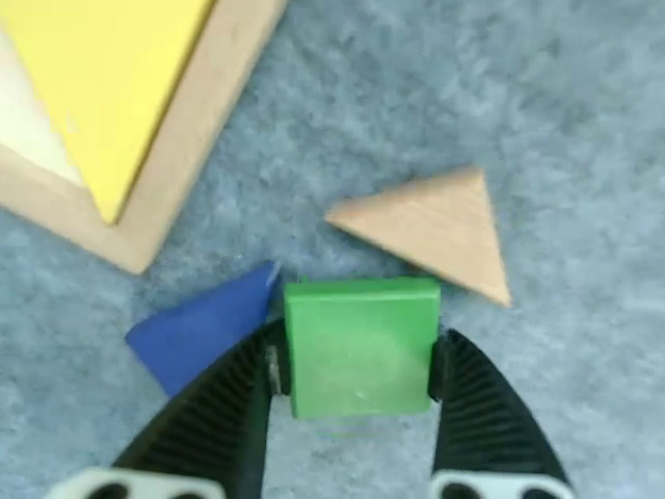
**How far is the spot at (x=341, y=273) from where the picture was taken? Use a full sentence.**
In camera coordinates, the spot at (x=341, y=273) has a depth of 4.7 inches.

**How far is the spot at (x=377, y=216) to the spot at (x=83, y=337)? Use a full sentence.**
Measured point to point, the spot at (x=377, y=216) and the spot at (x=83, y=337) are 3.6 inches apart.

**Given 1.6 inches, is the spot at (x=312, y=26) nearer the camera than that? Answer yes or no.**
no

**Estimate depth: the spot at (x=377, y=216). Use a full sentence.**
Relative to the camera, the spot at (x=377, y=216) sits at a depth of 3.9 inches.

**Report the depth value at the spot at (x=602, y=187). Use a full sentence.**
The estimated depth of the spot at (x=602, y=187) from the camera is 4.2 inches.

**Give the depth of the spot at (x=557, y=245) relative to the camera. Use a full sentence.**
Seen from the camera, the spot at (x=557, y=245) lies at a depth of 4.4 inches.

